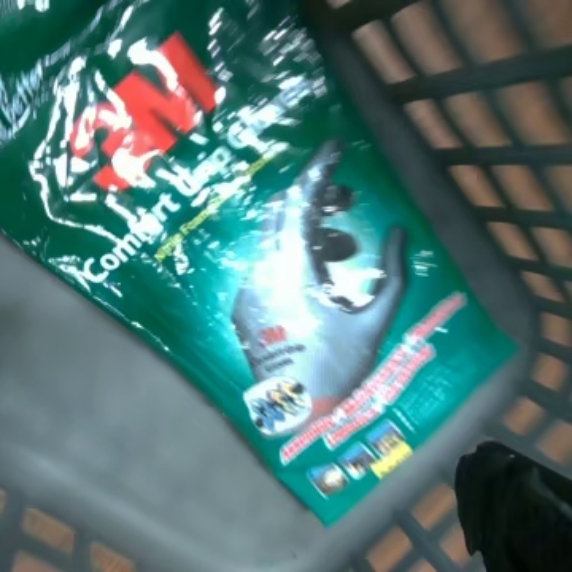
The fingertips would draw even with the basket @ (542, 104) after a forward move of 10.4 cm.
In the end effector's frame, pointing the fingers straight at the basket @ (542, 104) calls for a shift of 10.4 cm right and 5.3 cm up.
